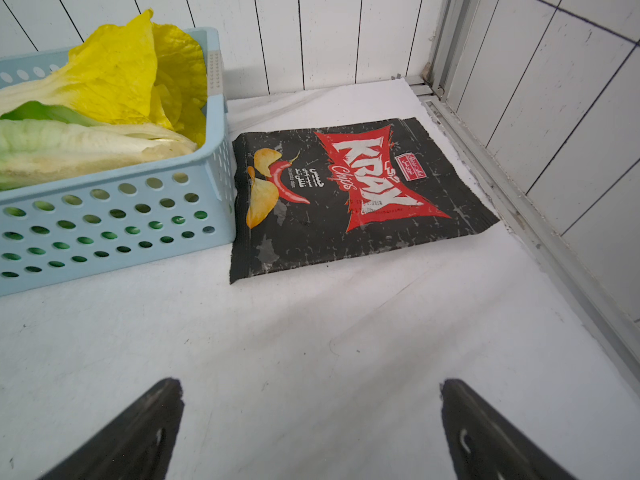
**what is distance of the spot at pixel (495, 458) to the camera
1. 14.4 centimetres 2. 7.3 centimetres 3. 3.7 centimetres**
2

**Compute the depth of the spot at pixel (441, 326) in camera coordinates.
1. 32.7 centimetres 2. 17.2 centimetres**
2

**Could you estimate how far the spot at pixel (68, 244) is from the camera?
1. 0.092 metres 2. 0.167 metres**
2

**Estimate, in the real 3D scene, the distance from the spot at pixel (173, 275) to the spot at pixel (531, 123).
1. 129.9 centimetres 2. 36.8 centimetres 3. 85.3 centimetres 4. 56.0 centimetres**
2

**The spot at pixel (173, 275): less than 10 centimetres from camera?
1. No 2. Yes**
1

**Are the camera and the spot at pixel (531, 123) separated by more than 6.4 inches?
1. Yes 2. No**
1

